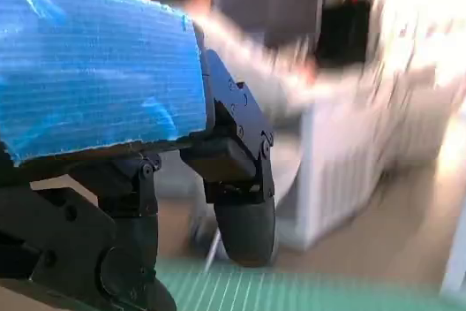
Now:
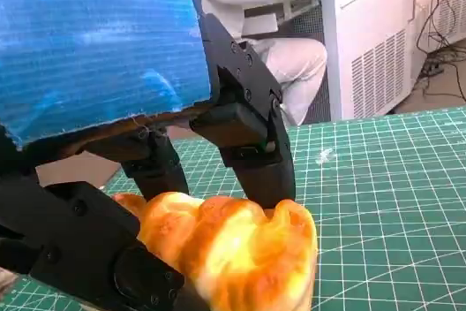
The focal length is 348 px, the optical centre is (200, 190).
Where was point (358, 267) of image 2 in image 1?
out of view
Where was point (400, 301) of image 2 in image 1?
out of view
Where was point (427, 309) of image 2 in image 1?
out of view
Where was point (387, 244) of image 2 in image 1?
out of view
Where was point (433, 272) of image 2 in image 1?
out of view
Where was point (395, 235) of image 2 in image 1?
out of view
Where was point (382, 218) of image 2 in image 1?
out of view
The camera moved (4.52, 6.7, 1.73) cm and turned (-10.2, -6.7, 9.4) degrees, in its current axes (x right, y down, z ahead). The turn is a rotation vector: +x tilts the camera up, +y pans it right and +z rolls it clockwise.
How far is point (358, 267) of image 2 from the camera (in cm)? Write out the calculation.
In image 1: out of view, so can't triangulate
Depth by eye ~ 15.5 cm
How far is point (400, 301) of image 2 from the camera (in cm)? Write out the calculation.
In image 1: out of view, so can't triangulate
Depth by eye ~ 13.6 cm
